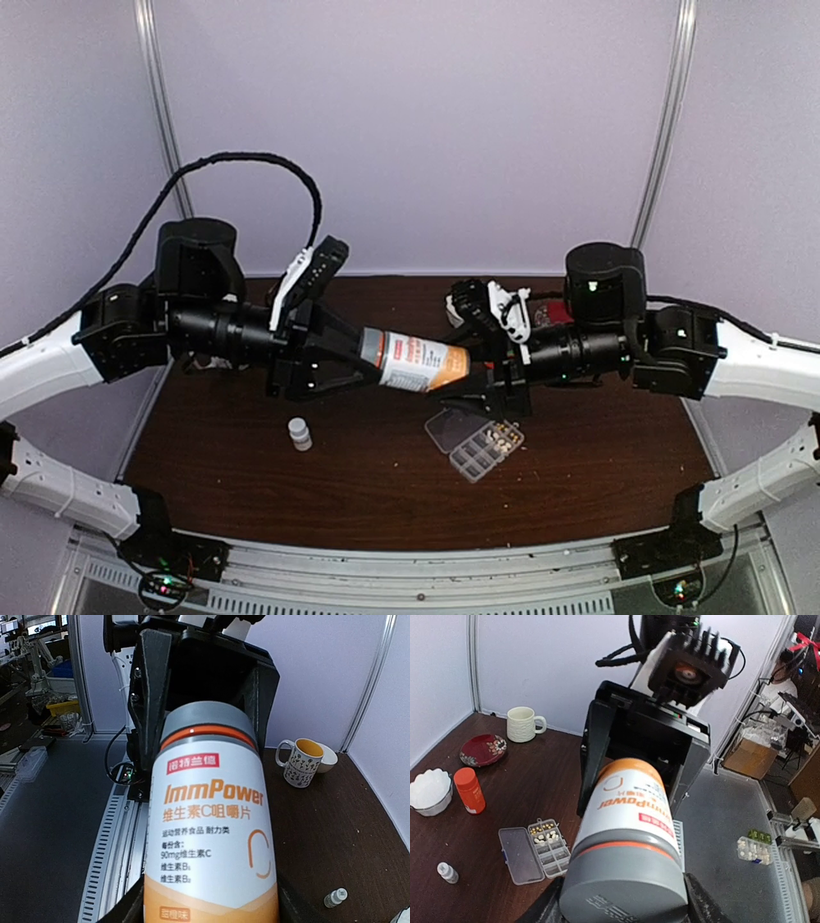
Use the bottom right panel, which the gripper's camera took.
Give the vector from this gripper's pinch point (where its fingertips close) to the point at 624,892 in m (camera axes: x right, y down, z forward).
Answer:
(0.000, -0.014, -0.028)

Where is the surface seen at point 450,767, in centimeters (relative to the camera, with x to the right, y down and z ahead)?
(-50.6, -2.2, 50.1)

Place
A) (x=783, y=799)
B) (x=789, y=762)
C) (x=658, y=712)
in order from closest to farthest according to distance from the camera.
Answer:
(x=658, y=712)
(x=783, y=799)
(x=789, y=762)

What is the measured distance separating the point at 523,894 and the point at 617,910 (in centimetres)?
37.7

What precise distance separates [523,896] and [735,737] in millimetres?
804

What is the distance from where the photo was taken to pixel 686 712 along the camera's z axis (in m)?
0.171

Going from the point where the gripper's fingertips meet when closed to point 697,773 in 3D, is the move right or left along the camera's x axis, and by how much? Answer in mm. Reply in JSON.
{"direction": "right", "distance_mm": 56}

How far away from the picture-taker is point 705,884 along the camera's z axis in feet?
1.442

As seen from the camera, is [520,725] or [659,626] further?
[520,725]

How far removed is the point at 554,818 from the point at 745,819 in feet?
1.944

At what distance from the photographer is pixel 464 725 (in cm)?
65.0

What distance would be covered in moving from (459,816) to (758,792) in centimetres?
101.1

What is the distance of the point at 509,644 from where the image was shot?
1.958ft

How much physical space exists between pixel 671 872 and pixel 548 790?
20.34 inches

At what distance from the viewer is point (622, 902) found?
0.221ft

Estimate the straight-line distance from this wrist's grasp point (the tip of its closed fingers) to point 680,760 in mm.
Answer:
102

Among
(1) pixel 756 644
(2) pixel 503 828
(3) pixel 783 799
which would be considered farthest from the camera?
(3) pixel 783 799

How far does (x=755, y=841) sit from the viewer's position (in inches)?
21.56

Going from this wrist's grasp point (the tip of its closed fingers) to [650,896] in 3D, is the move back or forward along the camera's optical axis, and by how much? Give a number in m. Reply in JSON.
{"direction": "back", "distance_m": 0.028}

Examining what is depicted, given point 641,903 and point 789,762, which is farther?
point 789,762

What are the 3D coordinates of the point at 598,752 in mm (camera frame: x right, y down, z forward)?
(-15, -16, 143)

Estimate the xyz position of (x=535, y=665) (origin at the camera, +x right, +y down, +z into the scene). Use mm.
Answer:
(-299, -382, 649)

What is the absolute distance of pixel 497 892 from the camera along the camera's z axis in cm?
32.9

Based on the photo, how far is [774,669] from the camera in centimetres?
51.1

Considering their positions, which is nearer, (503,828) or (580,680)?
(503,828)

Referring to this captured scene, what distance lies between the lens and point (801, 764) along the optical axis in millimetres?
2902

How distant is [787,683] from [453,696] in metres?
1.175
